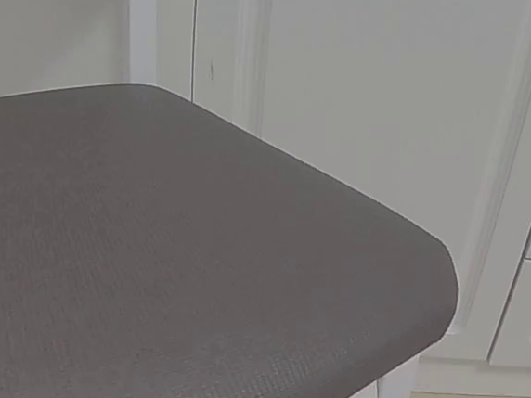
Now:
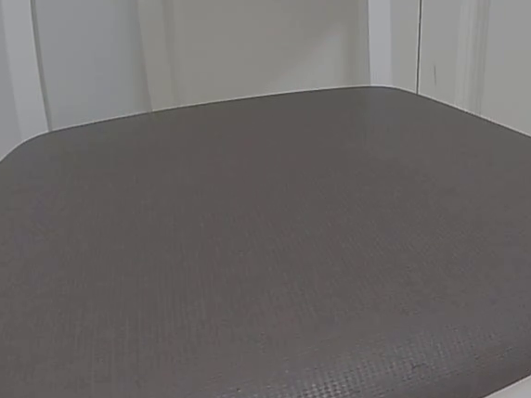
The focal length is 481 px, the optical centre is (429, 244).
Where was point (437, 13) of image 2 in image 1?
[215, 0]
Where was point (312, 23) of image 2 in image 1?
[78, 9]
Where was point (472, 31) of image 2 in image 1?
[254, 21]
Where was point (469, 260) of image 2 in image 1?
[99, 341]
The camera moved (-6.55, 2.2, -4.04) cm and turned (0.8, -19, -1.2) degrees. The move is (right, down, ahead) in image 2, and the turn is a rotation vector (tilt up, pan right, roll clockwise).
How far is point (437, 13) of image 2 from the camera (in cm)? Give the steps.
Match in image 1: (215, 0)
Lens distortion: too large to triangulate
Depth ≈ 50.2 cm
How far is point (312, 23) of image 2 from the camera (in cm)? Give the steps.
Match in image 1: (78, 9)
Lens distortion: too large to triangulate
Depth ≈ 52.4 cm
